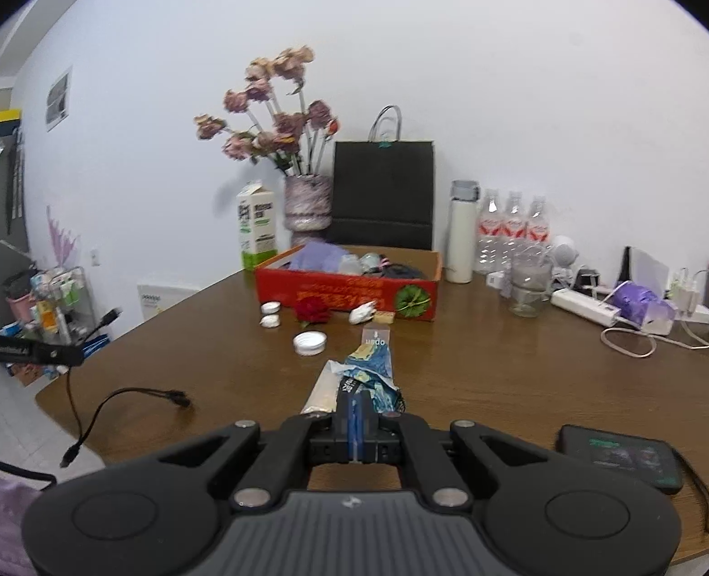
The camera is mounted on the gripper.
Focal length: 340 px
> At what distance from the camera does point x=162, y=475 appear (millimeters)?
53mm
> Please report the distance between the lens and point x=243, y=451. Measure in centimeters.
7.3cm
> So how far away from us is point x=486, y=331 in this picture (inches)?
20.2in
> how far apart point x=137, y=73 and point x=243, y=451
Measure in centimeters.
159.9cm
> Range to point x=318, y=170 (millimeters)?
823mm
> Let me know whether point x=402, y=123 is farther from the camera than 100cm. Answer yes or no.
no
